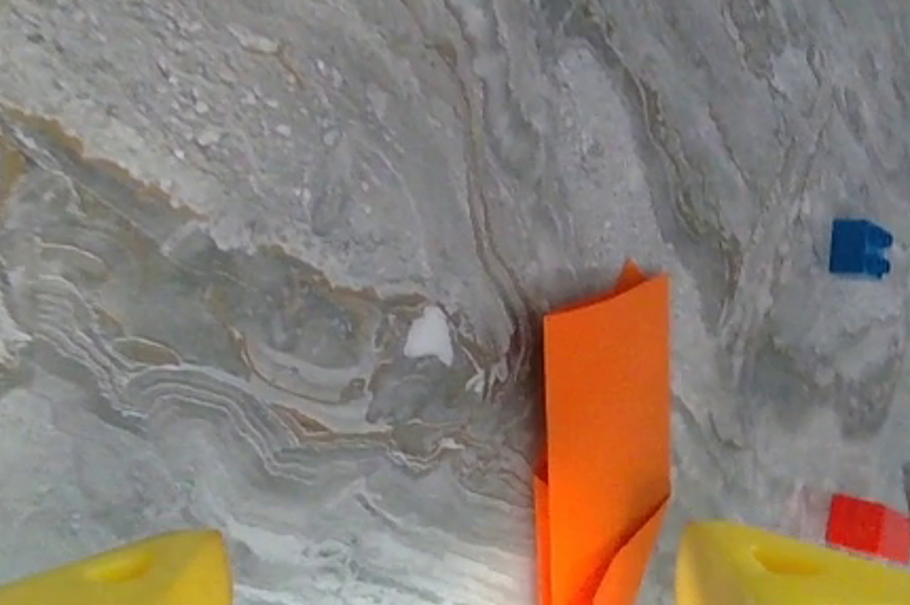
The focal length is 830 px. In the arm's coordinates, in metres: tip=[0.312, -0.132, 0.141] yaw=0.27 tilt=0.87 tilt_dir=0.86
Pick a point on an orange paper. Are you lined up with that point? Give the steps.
Orange paper: pixel (602, 479)
Where the gripper would land if it went straight down: (44, 411)
Error right in the picture ≈ 0.203 m
Error up in the picture ≈ -0.052 m
Picture right, in the arm's axes = (cos(yaw), sin(yaw)) = (cos(0.27), sin(0.27)) = (0.964, 0.267)
Picture up, in the arm's axes = (-sin(yaw), cos(yaw)) = (-0.267, 0.964)
Move = error right × picture right + error up × picture up = 0.203 × (0.964, 0.267) + (-0.052) × (-0.267, 0.964) = (0.210, 0.004) m
New position = tip + move = (0.312, -0.132) + (0.210, 0.004) = (0.522, -0.128) m
Length of the move = √(0.210² + 0.004²) = 0.210 m
Lined up (within 0.02 m)? 0.210 ≥ 0.02, so no
